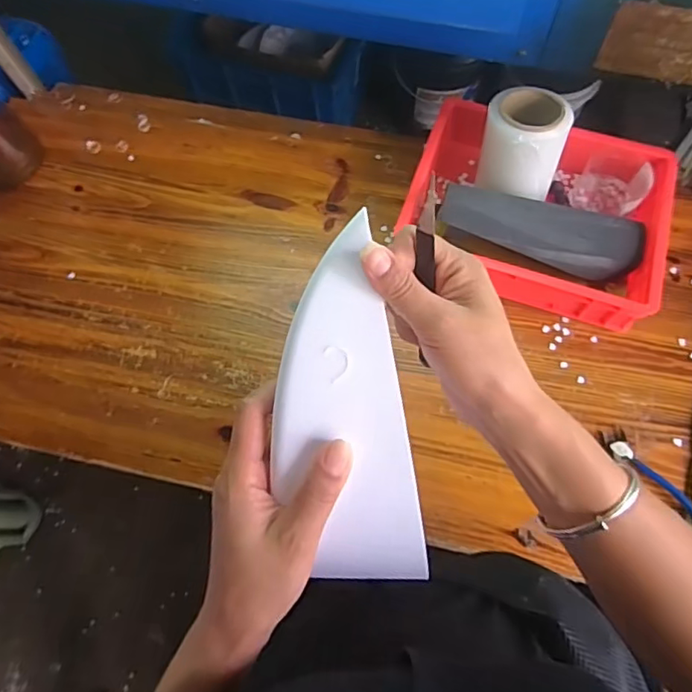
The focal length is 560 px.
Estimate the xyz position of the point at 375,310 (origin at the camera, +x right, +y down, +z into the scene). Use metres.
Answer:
(0.017, -0.022, 0.312)

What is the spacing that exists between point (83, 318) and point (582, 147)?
741mm

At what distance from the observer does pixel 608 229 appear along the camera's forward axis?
0.721 metres

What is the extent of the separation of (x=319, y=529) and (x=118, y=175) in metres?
0.772

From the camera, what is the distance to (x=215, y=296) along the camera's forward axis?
81.7cm

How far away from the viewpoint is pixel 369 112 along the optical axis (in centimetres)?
179.3

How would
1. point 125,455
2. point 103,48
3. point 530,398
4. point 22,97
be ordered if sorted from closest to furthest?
point 530,398 → point 125,455 → point 22,97 → point 103,48

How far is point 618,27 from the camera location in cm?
76.9

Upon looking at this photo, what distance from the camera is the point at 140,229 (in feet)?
2.797

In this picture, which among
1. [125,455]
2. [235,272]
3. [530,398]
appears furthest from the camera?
[235,272]

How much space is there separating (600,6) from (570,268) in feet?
1.347

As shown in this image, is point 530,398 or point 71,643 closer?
point 530,398

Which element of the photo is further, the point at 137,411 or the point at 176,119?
the point at 176,119

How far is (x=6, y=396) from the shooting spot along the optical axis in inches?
30.81

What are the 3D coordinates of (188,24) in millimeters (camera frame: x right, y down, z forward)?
(-428, -876, 1412)

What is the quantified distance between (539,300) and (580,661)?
403 millimetres

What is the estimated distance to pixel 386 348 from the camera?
12.32 inches

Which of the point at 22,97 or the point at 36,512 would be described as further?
the point at 36,512

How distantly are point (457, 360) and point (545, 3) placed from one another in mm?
768

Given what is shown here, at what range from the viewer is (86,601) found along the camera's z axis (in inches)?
55.67

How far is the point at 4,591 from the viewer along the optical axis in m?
1.421

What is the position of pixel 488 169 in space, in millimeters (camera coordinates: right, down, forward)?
(196, -247, 738)

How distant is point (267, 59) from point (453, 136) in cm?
90.7
